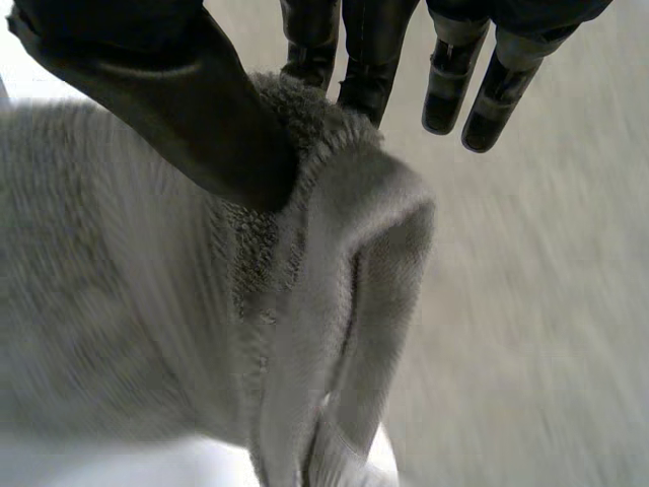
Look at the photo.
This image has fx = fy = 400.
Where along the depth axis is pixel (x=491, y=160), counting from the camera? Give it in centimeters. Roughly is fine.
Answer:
Pixel (x=491, y=160) sits about 53cm away.
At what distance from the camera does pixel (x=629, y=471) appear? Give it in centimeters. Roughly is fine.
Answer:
It's roughly 48cm from the lens.
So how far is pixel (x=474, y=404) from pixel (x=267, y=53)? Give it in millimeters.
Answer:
Approximately 626mm.
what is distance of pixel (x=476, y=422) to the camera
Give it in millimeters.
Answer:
Close to 546mm.
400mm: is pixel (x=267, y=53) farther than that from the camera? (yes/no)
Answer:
Yes
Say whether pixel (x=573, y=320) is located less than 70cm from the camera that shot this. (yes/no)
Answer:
Yes
